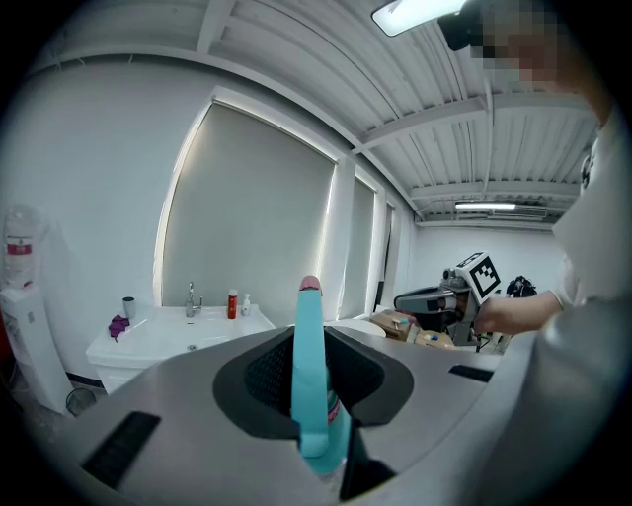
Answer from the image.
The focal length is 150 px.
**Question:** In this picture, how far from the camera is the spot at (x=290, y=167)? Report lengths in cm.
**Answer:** 135.2

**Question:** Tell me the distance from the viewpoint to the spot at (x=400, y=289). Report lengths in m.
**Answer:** 2.980

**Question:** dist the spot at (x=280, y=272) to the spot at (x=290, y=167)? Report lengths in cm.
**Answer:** 103.8

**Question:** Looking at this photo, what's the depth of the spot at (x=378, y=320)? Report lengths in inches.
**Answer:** 69.0

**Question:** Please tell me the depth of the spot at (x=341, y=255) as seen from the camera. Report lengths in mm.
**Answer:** 1690

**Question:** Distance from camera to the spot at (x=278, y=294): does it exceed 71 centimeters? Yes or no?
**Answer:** Yes

